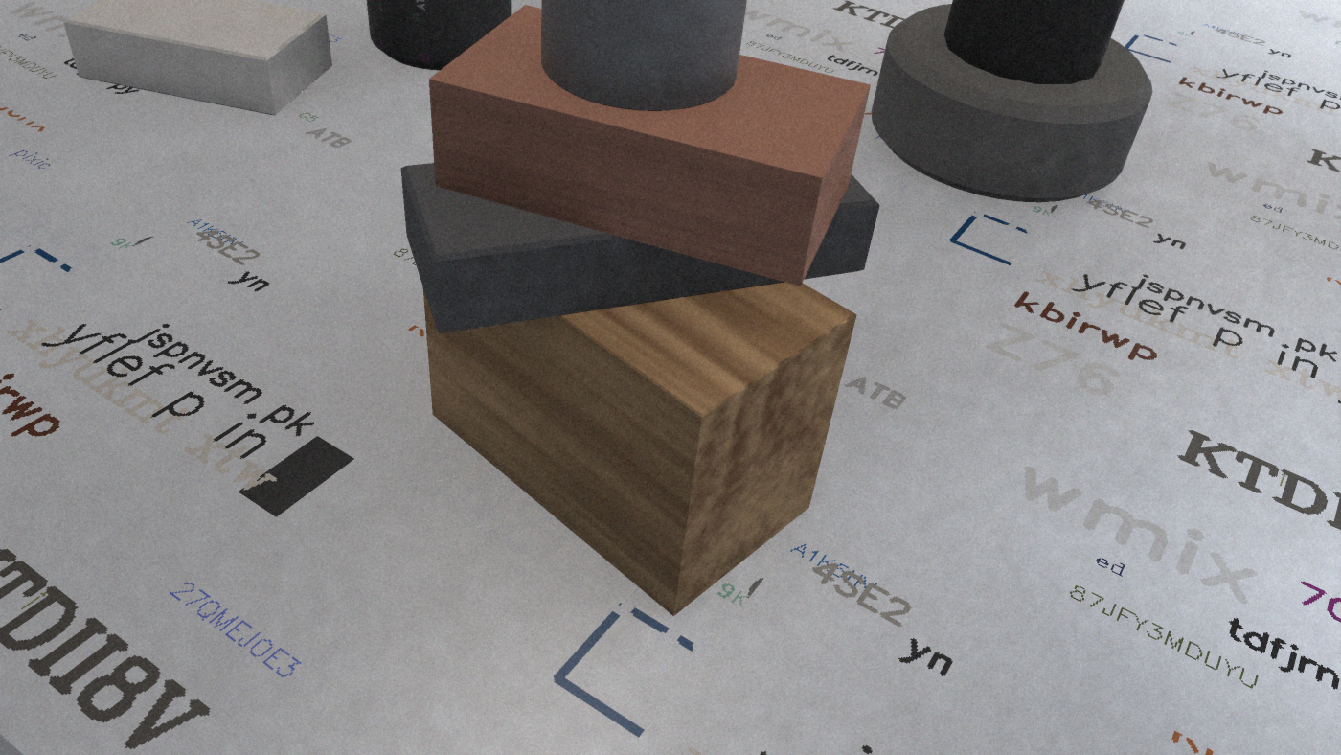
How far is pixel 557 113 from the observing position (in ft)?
0.598

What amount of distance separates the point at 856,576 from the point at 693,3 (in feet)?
0.406

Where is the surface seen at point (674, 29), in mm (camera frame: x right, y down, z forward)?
(1, -56, 176)

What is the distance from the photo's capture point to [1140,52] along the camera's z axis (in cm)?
47.0

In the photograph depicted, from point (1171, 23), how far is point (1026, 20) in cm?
20.7

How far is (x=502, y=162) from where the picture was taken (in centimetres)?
19.2

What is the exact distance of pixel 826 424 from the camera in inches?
8.99

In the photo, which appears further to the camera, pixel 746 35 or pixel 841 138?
pixel 746 35

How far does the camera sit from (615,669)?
0.689ft

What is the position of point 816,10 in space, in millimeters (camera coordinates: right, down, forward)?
(64, -161, 475)

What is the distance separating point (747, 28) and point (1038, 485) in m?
0.265

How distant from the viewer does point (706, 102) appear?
188 millimetres

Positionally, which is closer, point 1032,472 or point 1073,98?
point 1032,472

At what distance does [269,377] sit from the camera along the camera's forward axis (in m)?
0.265

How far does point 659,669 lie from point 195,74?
0.265 meters

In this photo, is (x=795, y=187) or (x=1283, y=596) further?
(x=1283, y=596)

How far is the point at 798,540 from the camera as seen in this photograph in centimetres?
23.9
